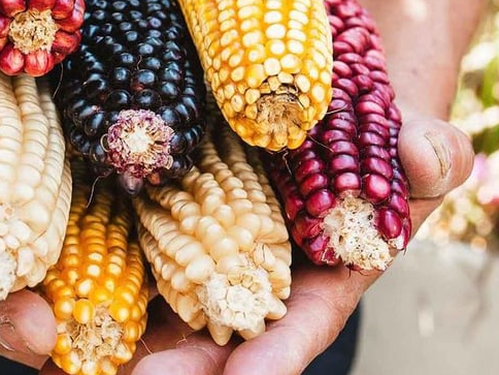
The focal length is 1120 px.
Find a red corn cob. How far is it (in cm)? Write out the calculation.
Position in the image: (350, 156)
Edges: (345, 264), (354, 0)
Size in the image = √((354 - 345)² + (264 - 0)²) = 264 px
Real size ≈ 9.7 cm
Distance from the camera = focal length × real size / size in the image = 1120 × 9.7 / 264 = 41.2 cm
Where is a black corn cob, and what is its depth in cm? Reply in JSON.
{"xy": [131, 81], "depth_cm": 40.8}
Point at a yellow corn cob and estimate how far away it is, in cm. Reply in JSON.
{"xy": [251, 2], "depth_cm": 41.4}
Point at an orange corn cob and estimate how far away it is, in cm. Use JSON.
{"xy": [98, 282], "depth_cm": 40.4}
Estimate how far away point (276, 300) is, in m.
0.407
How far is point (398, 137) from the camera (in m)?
0.425
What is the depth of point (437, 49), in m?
0.526
